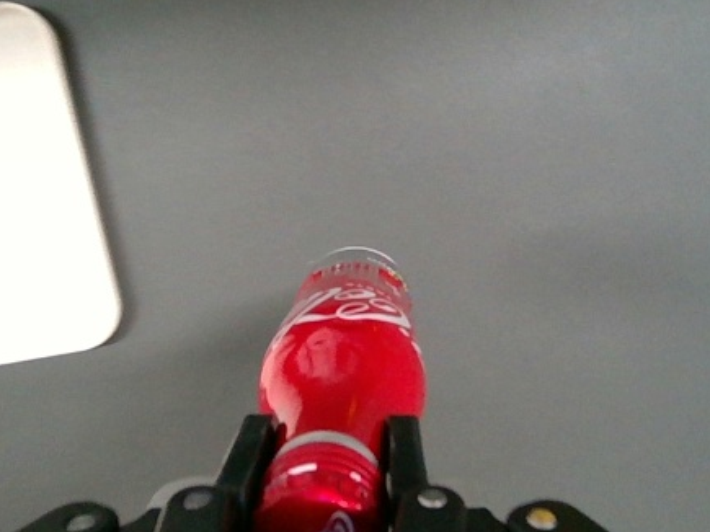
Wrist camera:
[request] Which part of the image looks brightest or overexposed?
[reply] The white object at the upper left
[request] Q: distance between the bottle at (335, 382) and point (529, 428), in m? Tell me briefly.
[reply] Estimated: 0.391 m.
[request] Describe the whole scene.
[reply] A black gripper reaches in from the bottom edge with its two fingers on either side of a red bottle with white lettering. Behind it is a plain grey surface, and a flat white object with rounded corners is partly visible at the upper left.
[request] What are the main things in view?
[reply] A red bottle, black gripper fingers, a white rounded-corner object, a grey surface
